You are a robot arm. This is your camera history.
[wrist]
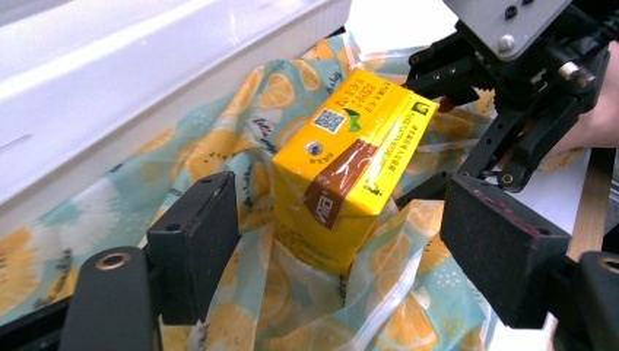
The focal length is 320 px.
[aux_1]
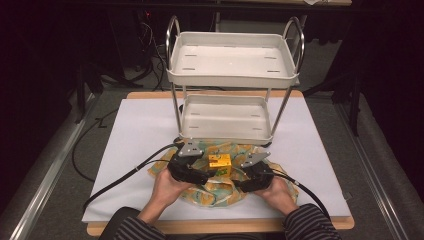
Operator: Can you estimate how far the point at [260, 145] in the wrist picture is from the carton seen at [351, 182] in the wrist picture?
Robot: 0.065 m
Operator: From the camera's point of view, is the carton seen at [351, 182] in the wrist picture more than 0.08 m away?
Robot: Yes
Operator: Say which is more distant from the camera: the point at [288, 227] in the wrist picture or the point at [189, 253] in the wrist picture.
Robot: The point at [288, 227] in the wrist picture is more distant.
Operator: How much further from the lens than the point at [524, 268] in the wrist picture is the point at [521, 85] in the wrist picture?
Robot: It's 0.098 m farther away.
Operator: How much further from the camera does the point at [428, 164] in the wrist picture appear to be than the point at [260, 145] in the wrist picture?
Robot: That's about 0.070 m.
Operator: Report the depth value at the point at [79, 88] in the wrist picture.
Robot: That's 0.212 m.
